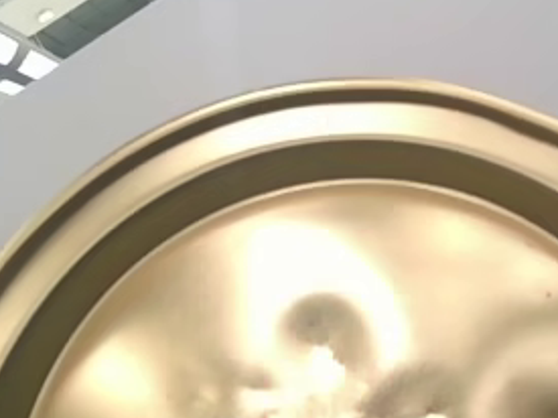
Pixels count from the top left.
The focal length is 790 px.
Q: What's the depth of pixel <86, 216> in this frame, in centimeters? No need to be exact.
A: 16 centimeters
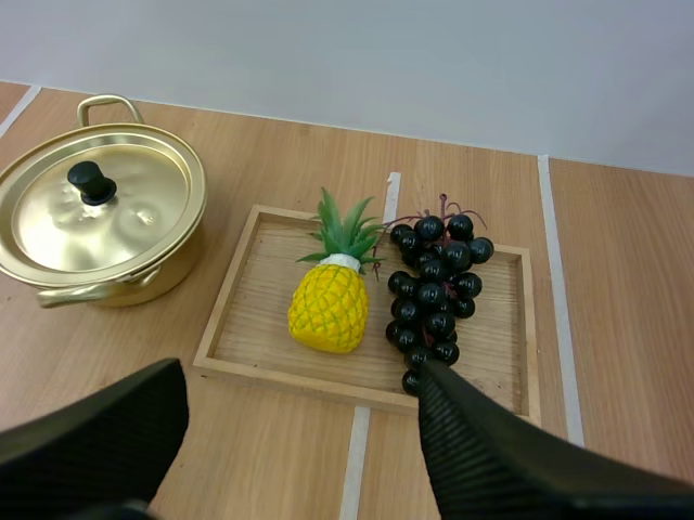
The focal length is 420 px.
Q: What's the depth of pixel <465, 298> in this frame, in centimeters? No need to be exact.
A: 34 centimeters
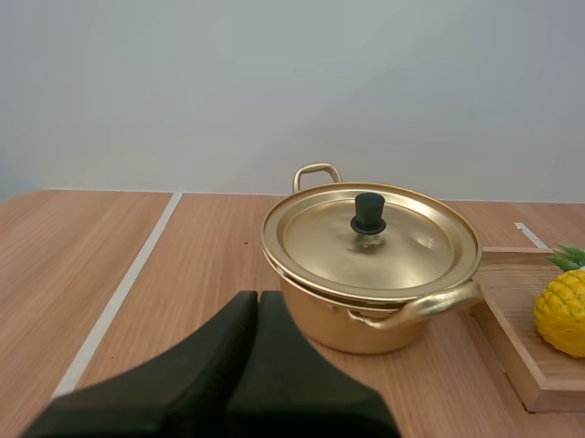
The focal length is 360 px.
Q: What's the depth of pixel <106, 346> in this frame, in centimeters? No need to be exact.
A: 27 centimeters
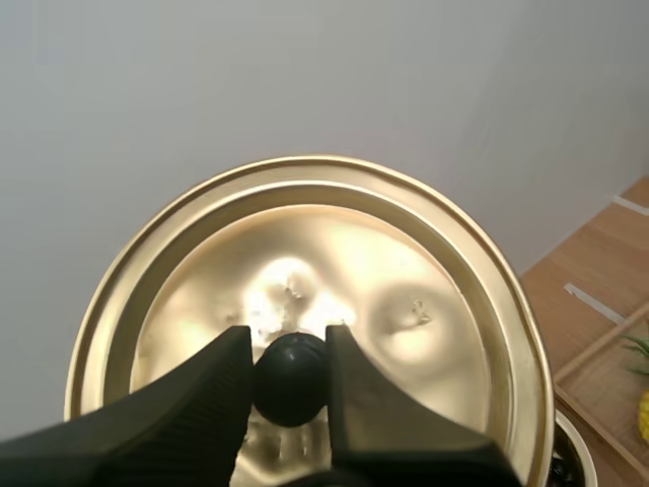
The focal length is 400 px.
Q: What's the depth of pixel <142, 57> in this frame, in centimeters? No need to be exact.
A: 28 centimeters
